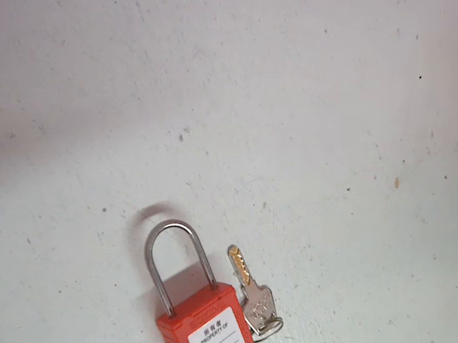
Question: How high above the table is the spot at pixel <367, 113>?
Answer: 0.0 cm.

